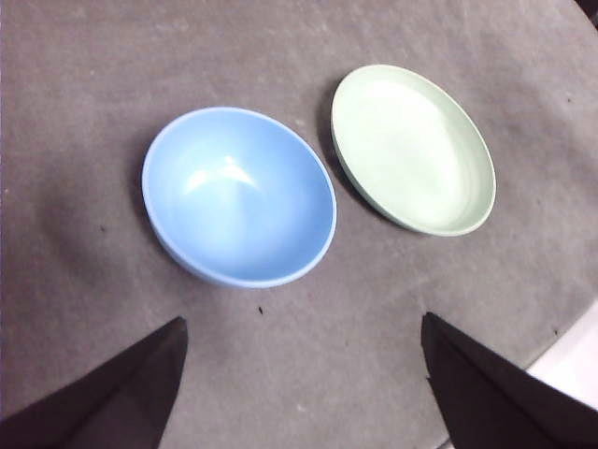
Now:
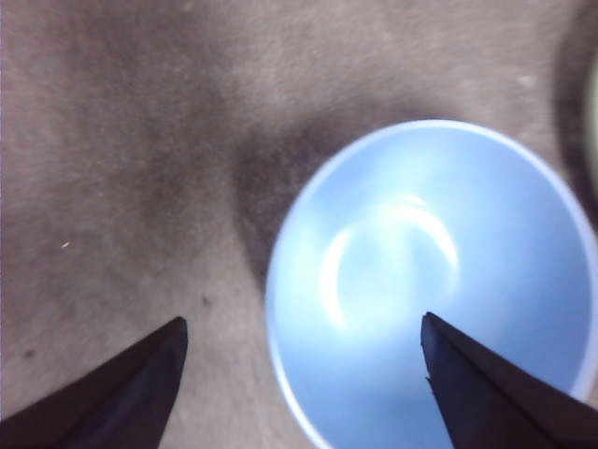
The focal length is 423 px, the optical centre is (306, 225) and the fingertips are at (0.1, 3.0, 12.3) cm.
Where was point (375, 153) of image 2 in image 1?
[202, 124]
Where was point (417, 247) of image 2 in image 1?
[238, 190]
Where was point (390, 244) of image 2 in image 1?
[221, 189]
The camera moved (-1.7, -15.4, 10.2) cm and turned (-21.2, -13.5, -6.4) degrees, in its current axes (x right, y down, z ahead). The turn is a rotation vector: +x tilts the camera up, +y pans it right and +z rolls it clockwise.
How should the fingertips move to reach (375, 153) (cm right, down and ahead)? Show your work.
Match in image 1: (202, 124)
Lens distortion: small
Corrected for the turn = (202, 124) rotated by (21.2, 13.5, 6.4) degrees = (319, -69)
Shift in y = -69 - 153 = -222 px
Pixels from centre = -69 - 225 = -294 px
Depth = (focal length * move down - pixels from centre * move ahead) / shift = (423 * (-15.4) - (-294) * 10.2) / (-222) = (-6514.2 - (-2998.8)) / (-222) = -3515.4 / (-222) = 15.8 cm
Right of the camera = (x - centre x) * depth / focal length = (375 - 306) * 15.8 / 423 = 2.6 cm
Down from the camera = (y - centre y) * depth / focal length = (153 - 225) * 15.8 / 423 = -2.7 cm
From the fingertips = (right, down, depth) - fingertips = (2.6, -2.7, 15.8) - (0.1, 3.0, 12.3) = (2.5, -5.7, 3.5) cm
Between the fingers? no
